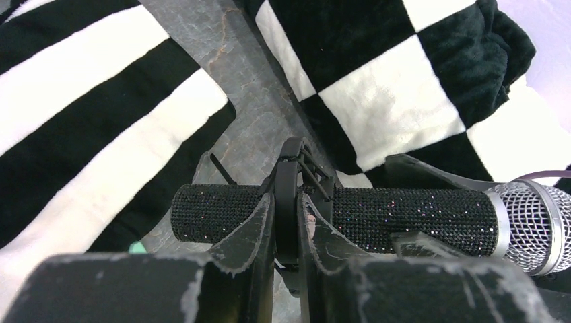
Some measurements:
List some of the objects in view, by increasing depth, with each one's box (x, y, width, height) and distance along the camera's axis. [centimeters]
green object: [129, 242, 18, 12], 31.5 cm
black white checkered blanket: [244, 0, 327, 186], 35.9 cm

